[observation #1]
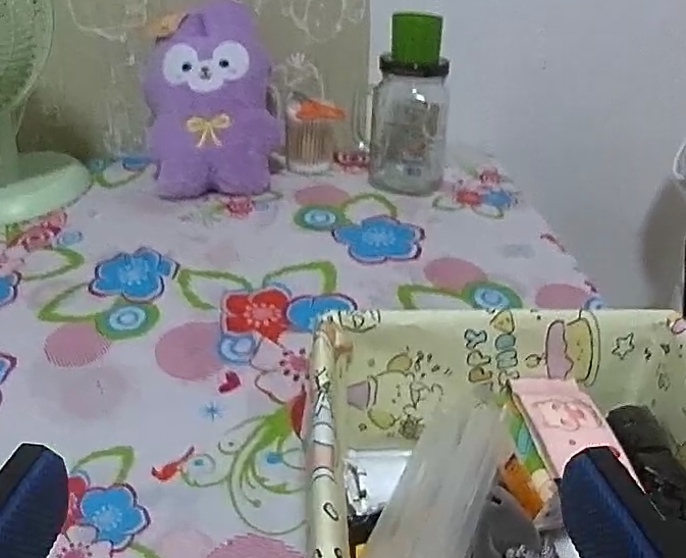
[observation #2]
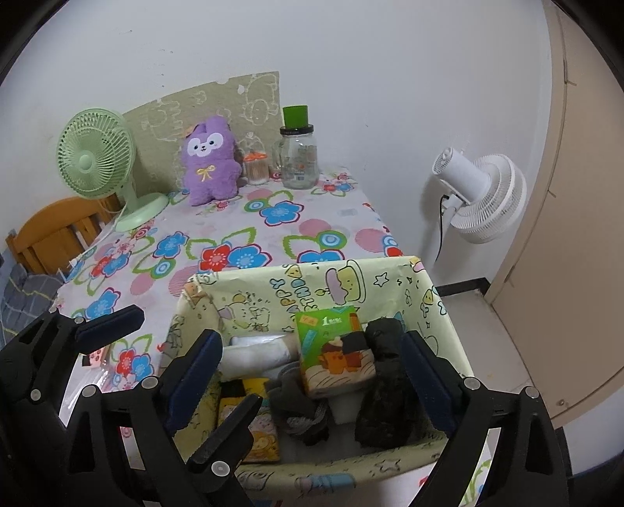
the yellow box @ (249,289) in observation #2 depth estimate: 7.5 inches
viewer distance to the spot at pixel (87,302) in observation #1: 18.5 inches
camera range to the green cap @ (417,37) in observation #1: 23.1 inches
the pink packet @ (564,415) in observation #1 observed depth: 11.1 inches
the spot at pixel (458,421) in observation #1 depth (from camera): 11.2 inches
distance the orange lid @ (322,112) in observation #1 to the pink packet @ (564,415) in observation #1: 17.8 inches
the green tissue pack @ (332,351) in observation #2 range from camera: 6.7 inches
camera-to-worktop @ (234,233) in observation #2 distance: 16.0 inches
